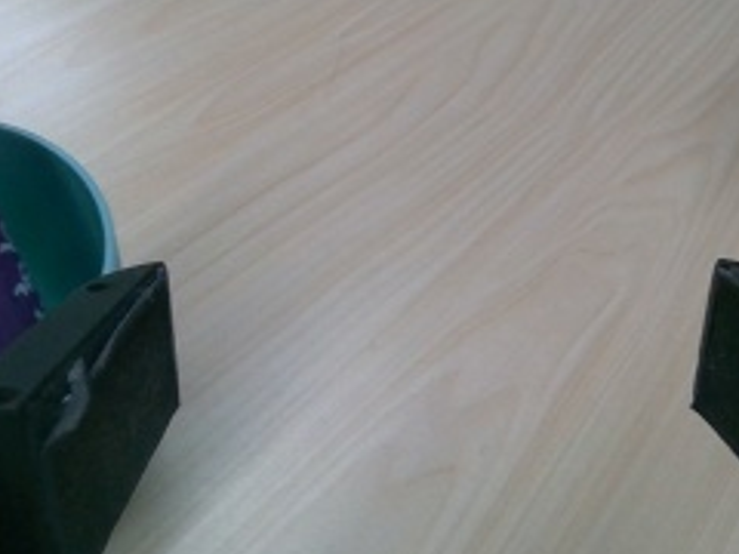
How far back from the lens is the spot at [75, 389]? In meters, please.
0.072
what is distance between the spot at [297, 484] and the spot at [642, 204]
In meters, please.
0.213
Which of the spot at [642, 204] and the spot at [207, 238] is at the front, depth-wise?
spot at [207, 238]
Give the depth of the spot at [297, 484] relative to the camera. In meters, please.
0.226
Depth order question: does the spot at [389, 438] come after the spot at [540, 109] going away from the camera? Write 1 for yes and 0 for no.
0
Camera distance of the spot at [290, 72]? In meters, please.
0.337
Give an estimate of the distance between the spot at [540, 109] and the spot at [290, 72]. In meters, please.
0.132
